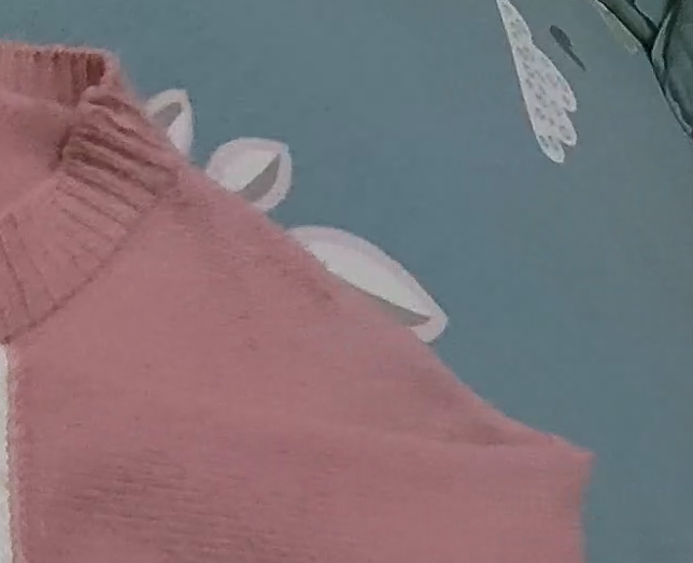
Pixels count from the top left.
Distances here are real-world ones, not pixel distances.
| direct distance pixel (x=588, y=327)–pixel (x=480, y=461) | 14.1 cm |
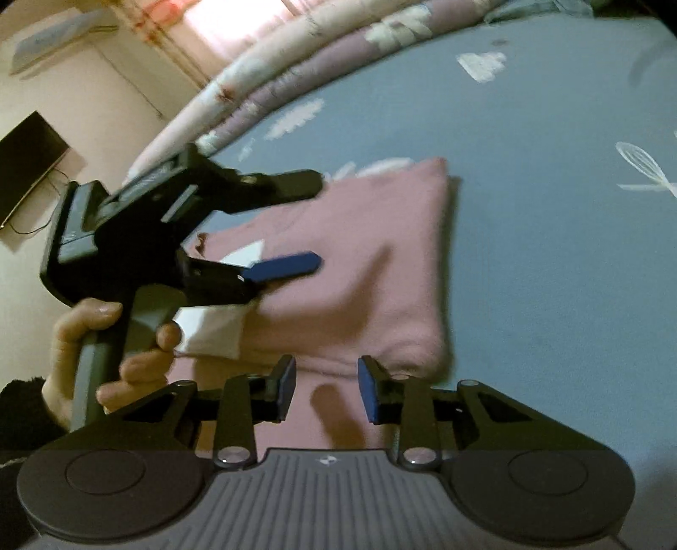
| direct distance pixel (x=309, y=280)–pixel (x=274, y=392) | 13.3 cm |
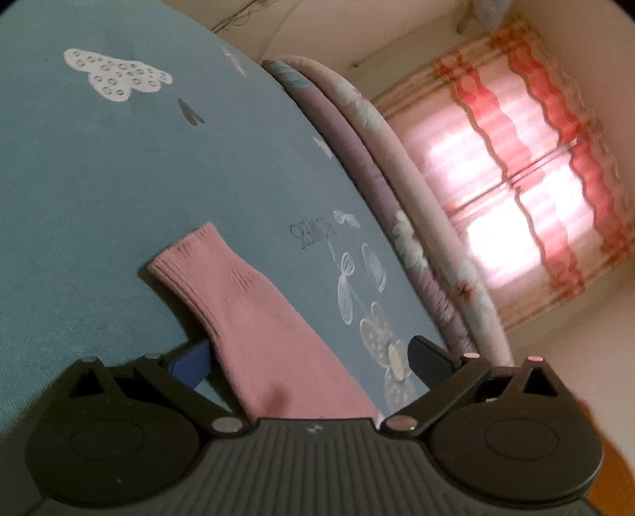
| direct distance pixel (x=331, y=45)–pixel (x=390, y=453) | 201.5 cm |
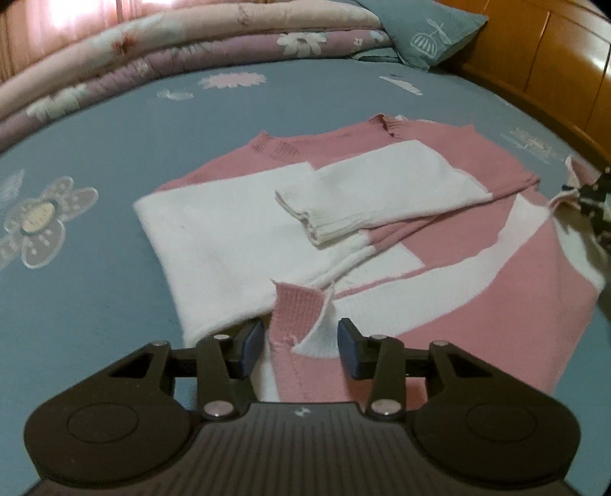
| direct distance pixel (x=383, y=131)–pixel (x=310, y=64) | 47.8 cm |
